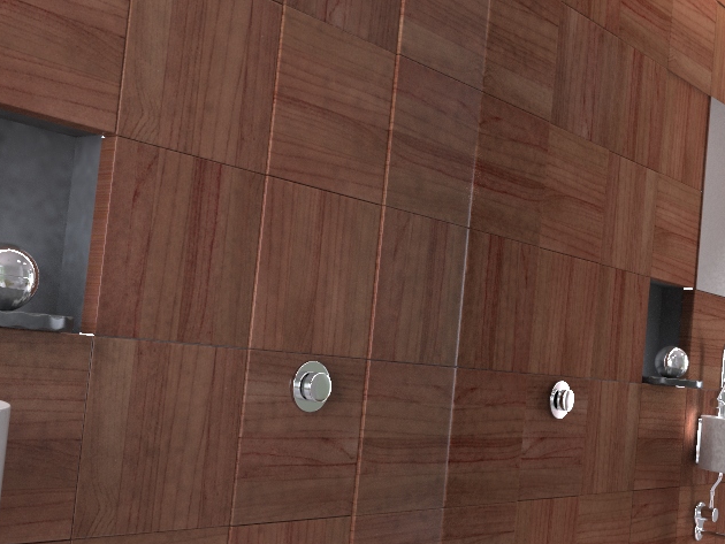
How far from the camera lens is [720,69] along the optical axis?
6.41ft

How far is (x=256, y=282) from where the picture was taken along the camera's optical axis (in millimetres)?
1864

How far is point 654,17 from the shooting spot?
2.07 meters

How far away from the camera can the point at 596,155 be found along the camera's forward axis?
2.12 m

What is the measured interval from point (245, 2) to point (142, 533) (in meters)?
0.93

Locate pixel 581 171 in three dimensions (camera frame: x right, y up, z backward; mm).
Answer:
(463, 212, -2137)

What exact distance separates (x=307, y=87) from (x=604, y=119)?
631 mm

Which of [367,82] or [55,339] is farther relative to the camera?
[367,82]

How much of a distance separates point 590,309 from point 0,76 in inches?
47.1

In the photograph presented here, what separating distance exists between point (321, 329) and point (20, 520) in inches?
26.4

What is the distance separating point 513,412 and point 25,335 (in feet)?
3.47

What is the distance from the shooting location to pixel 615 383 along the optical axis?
2.02m

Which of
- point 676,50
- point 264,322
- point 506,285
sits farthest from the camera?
point 506,285

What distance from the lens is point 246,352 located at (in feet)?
6.08

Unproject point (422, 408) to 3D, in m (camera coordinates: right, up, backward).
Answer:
(0.13, -0.30, -2.21)

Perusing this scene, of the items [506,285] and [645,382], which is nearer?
[645,382]

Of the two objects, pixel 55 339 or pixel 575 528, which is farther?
pixel 575 528

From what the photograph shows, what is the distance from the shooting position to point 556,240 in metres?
2.16

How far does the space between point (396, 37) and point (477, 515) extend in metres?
1.04

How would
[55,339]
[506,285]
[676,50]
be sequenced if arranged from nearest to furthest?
[55,339], [676,50], [506,285]

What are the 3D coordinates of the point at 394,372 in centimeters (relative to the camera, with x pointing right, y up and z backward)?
(7, -21, -213)

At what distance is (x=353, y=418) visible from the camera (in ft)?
6.75

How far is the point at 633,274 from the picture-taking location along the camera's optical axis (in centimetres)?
203
